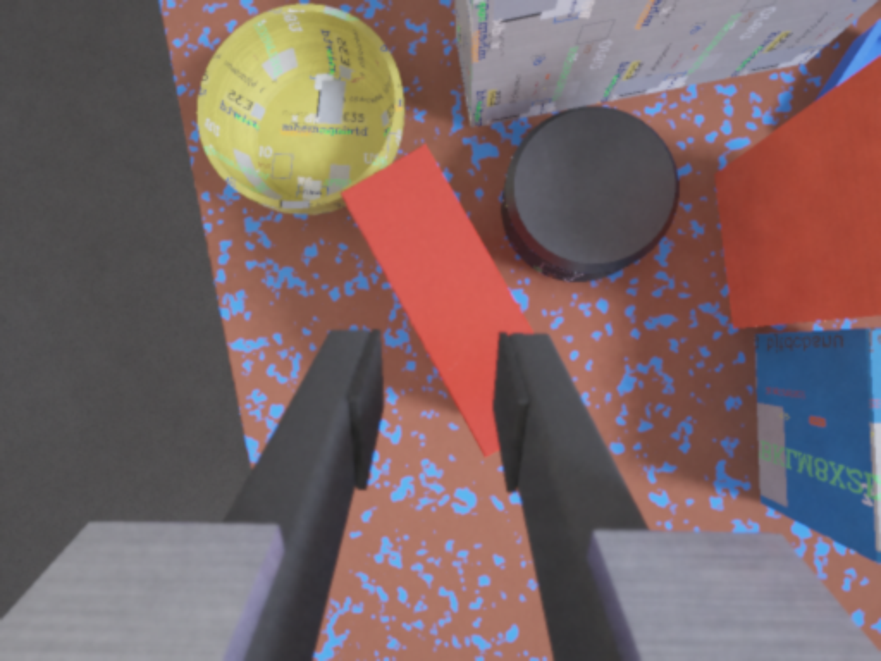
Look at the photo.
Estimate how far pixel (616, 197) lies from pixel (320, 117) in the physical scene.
17.1 centimetres
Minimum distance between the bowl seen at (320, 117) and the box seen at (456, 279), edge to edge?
2.1 centimetres
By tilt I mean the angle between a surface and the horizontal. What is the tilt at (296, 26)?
82 deg
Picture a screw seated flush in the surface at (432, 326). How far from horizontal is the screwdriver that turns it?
90 deg
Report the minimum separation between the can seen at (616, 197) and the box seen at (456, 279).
2.6 centimetres
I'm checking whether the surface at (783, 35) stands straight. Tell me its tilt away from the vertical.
0 deg
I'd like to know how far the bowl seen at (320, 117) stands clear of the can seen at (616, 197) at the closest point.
5.8 centimetres
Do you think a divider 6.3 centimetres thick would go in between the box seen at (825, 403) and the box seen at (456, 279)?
yes
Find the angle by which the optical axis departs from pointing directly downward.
5 deg
